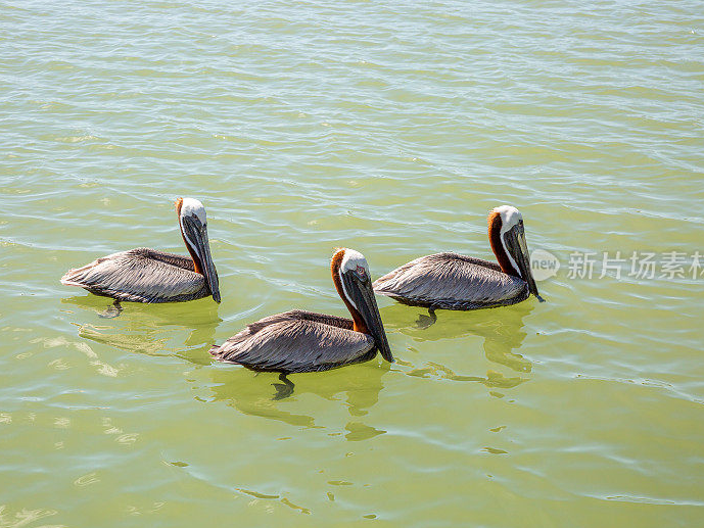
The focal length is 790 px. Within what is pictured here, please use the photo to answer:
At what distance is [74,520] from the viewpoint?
445cm

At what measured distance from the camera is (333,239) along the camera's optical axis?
7.85 meters

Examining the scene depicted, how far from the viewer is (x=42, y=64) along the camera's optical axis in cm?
1236

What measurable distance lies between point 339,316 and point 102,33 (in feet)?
30.9

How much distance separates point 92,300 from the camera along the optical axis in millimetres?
6799

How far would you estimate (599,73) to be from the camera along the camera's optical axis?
39.1ft

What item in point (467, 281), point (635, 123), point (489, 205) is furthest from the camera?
point (635, 123)

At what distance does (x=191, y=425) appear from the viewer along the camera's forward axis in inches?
207

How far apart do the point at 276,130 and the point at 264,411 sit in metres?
5.60

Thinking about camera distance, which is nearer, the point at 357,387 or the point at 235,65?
the point at 357,387

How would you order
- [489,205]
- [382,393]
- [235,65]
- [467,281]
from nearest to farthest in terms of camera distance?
[382,393]
[467,281]
[489,205]
[235,65]

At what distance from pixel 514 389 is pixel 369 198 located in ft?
11.4

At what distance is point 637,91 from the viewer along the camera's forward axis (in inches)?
445

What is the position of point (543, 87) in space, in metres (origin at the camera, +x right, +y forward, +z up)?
(2.75, 11.42, 2.55)

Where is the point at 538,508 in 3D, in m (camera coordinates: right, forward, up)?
(1.09, 4.62, -1.43)

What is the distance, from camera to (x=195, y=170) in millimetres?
9272

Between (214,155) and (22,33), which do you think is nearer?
(214,155)

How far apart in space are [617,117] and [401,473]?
286 inches

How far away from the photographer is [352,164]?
370 inches

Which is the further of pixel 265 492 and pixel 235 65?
pixel 235 65

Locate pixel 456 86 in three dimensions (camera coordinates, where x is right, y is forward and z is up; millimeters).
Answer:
(1519, 11536, 2592)

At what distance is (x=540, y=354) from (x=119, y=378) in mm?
3215

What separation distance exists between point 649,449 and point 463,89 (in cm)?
730
